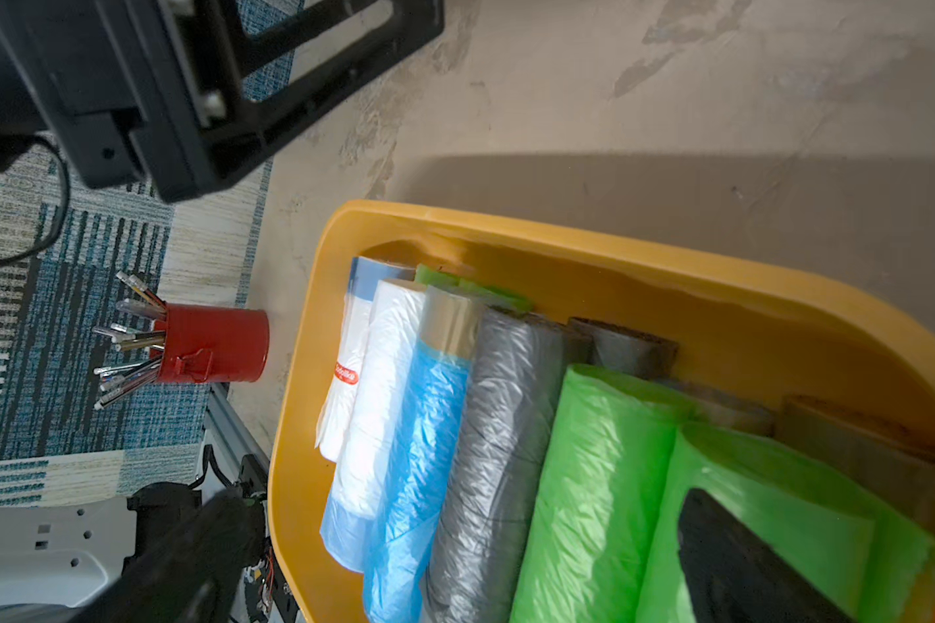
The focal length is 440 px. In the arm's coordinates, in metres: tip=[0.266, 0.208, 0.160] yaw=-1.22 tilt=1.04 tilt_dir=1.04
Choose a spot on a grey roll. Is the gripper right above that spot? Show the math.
Grey roll: pixel (527, 350)
Going straight down, the gripper lands at: (619, 476)
Gap right in the picture ~ -0.033 m
Gap up in the picture ~ 0.038 m
Picture right, in the arm's axes = (cos(yaw), sin(yaw)) = (cos(-1.22), sin(-1.22)) = (0.344, -0.939)
Picture up, in the arm's axes = (-sin(yaw), cos(yaw)) = (0.939, 0.344)
Move = gap right * picture right + gap up * picture up = -0.033 * (0.344, -0.939) + 0.038 * (0.939, 0.344) = (0.024, 0.044) m
Target = tip + move = (0.266, 0.208) + (0.024, 0.044) = (0.290, 0.252) m
Length of the move = sqrt(0.024**2 + 0.044**2) = 0.050 m
Lined up (within 0.02 m)? 0.050 >= 0.02, so no
